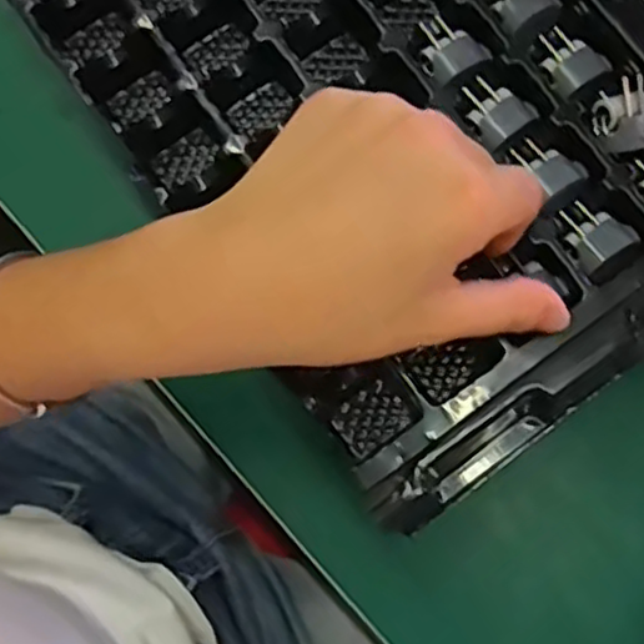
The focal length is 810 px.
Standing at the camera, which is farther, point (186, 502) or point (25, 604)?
point (186, 502)

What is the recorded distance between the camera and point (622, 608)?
361mm

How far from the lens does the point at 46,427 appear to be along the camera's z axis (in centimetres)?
54.5

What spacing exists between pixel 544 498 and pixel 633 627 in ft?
0.234

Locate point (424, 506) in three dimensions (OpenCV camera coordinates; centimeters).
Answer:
(4.0, 7.1, 30.8)

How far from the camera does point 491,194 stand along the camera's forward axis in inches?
9.59

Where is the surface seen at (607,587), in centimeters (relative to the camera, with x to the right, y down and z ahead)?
(13.4, 12.5, 36.8)

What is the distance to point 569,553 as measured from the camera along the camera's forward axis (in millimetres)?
380

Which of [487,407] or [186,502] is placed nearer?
[487,407]

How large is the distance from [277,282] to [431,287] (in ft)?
0.159

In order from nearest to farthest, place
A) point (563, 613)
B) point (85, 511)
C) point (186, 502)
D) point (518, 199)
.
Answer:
point (518, 199)
point (563, 613)
point (85, 511)
point (186, 502)

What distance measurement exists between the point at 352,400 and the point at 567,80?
15.5cm

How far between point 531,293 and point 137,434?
0.353 m

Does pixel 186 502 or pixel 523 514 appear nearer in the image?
pixel 523 514

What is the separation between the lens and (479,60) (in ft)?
1.066

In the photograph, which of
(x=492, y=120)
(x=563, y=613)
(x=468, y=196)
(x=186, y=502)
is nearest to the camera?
(x=468, y=196)

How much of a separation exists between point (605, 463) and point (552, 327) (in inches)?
5.64

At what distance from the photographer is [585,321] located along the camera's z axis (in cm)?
29.0

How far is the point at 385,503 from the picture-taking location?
0.284 meters

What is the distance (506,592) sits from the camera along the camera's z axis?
1.241 feet

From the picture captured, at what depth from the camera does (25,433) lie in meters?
0.541

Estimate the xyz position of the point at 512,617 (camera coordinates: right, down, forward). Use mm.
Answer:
(90, 140, 374)

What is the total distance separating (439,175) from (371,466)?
0.111 metres
